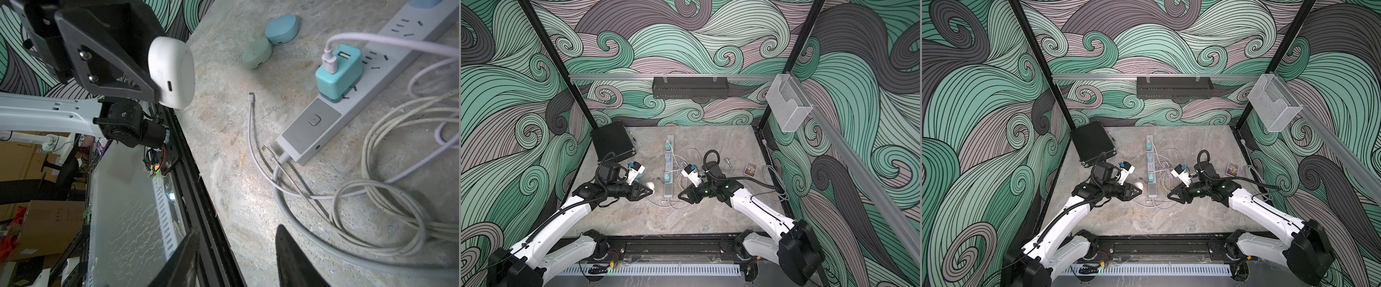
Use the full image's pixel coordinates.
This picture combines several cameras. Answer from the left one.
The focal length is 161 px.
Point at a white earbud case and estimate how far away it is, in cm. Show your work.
Position in the image: (174, 72)
Edge pixels: (150, 74), (194, 70)
Span in the image = √((194 - 150)² + (74 - 70)²) = 44 px
Actual span ≈ 3.8 cm
Depth = focal length × actual span / span in the image = 161 × 3.8 / 44 = 13.9 cm
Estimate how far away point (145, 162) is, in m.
0.46
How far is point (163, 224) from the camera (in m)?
0.36
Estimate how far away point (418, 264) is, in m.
0.15
